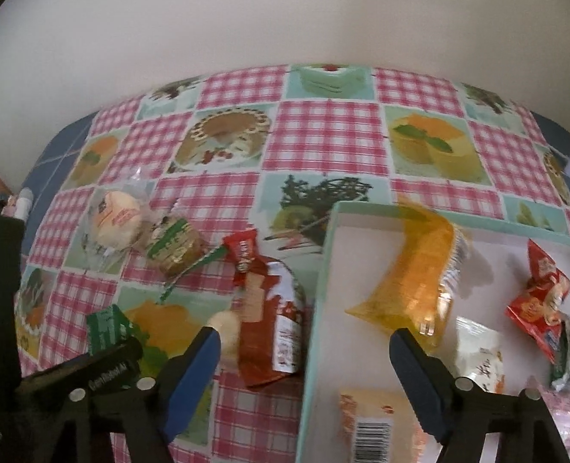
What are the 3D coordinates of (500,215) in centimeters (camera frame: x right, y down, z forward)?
(20.7, -2.1, 19.2)

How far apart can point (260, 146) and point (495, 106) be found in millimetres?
352

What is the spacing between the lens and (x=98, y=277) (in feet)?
0.712

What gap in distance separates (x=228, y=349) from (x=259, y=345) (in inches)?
0.83

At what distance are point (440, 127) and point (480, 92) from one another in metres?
0.148

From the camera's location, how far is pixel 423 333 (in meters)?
0.121

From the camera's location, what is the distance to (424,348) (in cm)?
12.3

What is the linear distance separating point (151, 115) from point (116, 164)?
3.78 inches

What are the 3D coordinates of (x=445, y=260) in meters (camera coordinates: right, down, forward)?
(0.093, 0.015, 0.132)

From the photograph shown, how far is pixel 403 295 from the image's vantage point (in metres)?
0.128

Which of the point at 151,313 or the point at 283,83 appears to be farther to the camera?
the point at 283,83

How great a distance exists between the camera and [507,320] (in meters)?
0.142

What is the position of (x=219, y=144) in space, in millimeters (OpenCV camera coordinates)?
(-75, -99, 283)

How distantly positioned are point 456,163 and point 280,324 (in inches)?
9.49

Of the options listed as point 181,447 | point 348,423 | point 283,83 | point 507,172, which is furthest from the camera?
point 283,83

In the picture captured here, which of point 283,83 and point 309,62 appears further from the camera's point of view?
point 309,62

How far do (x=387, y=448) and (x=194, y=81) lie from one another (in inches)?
18.68

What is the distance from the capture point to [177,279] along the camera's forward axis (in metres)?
0.189

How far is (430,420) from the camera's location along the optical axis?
56 mm

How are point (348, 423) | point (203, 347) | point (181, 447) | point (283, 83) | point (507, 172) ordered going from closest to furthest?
1. point (203, 347)
2. point (348, 423)
3. point (181, 447)
4. point (507, 172)
5. point (283, 83)

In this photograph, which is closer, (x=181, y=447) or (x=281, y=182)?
(x=181, y=447)

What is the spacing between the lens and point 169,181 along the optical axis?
0.266m

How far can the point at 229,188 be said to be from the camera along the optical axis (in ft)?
0.806
